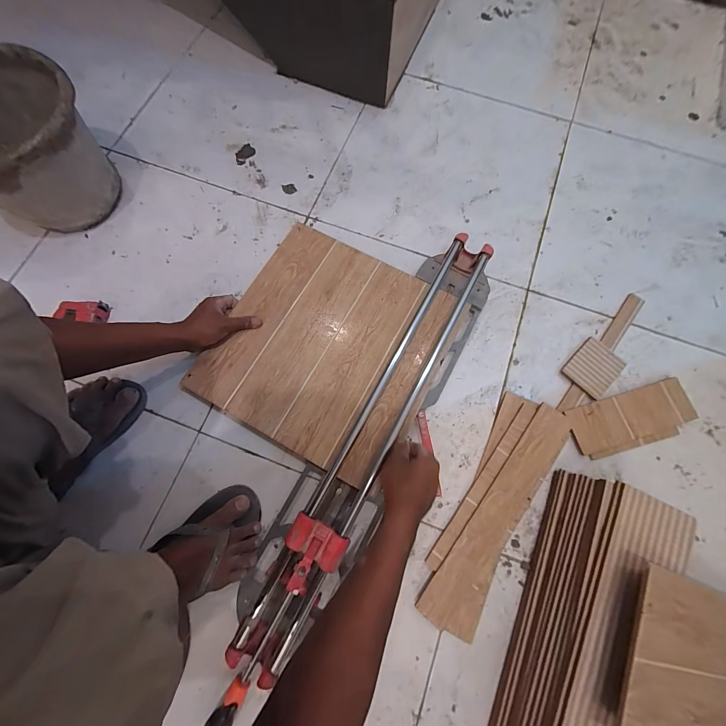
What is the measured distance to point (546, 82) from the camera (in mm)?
814

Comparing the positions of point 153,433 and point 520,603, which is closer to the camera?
point 520,603

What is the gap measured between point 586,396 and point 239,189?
2.744 ft

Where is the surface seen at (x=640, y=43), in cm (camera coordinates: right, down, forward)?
(77.4, -89.4, 86.1)

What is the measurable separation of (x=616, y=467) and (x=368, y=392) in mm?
466

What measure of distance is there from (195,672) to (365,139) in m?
1.076

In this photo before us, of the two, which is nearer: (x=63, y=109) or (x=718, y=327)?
(x=63, y=109)

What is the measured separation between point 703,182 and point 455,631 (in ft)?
3.634

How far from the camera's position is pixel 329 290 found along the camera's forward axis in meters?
0.605

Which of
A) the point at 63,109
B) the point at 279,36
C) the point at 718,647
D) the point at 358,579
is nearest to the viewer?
the point at 358,579

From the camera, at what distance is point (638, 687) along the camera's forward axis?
32.6 cm

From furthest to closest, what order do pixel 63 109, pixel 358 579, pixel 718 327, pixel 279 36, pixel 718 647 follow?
pixel 279 36 → pixel 718 327 → pixel 63 109 → pixel 718 647 → pixel 358 579

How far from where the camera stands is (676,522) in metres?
0.406

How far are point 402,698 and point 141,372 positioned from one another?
68.8 centimetres

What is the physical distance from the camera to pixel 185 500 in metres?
0.513

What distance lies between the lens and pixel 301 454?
1.719 feet

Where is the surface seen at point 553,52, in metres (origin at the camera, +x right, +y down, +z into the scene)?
(0.515, -0.840, 0.834)

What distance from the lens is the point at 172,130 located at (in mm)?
729

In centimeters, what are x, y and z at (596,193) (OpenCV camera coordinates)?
(54.4, -39.5, 71.7)

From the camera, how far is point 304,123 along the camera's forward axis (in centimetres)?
75.5

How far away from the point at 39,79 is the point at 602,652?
122.4cm

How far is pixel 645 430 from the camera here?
553mm
